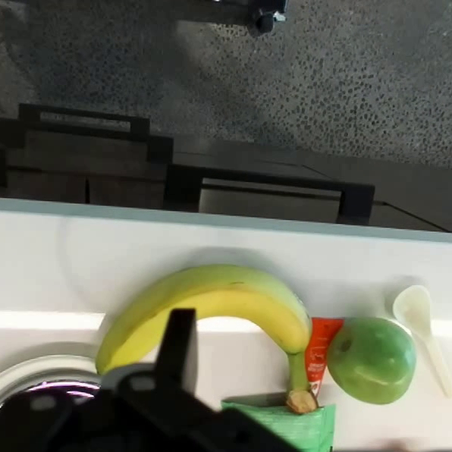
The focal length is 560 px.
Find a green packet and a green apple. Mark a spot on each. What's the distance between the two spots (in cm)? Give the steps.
Green packet: at (305, 429), depth ≈ 48.6 cm
Green apple: at (372, 346), depth ≈ 45.8 cm
Offset in the image plane ≈ 9.3 cm
Depth offset = 48.6 − 45.8 = 2.8 cm
Distance = √(offset in the image plane² + depth offset²) = √(9.3² + 2.8²) = 9.7 cm
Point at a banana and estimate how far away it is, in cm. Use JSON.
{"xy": [227, 290], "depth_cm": 41.6}
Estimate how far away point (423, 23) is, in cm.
135.5
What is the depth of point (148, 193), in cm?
55.2
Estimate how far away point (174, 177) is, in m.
0.535
